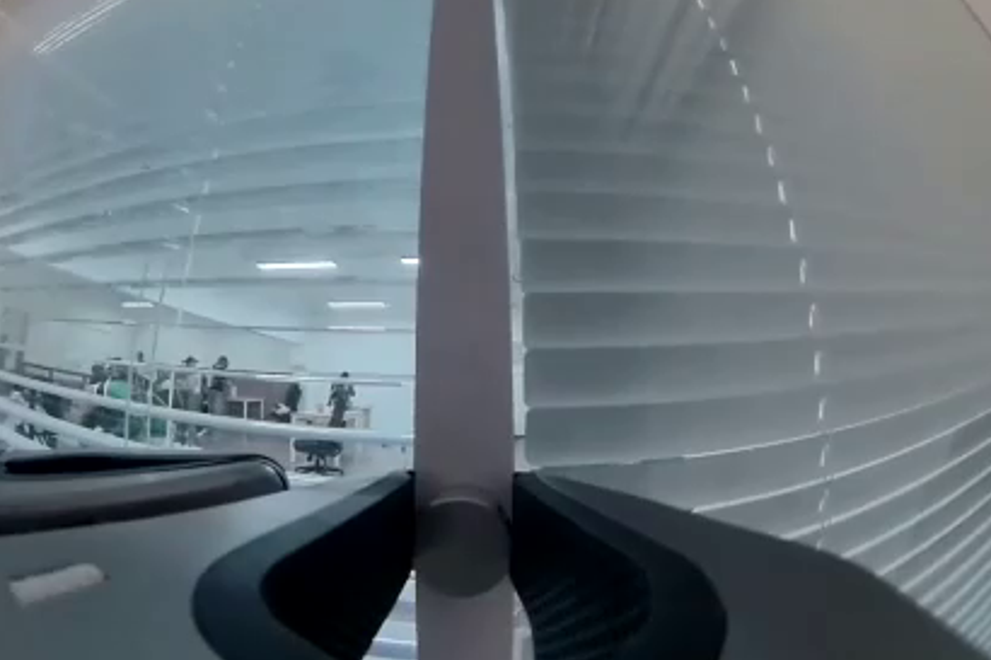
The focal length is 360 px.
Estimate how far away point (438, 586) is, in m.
0.10
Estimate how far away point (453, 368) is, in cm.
11.2
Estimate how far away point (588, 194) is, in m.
0.16
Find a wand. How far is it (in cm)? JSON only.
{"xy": [465, 170], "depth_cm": 12.4}
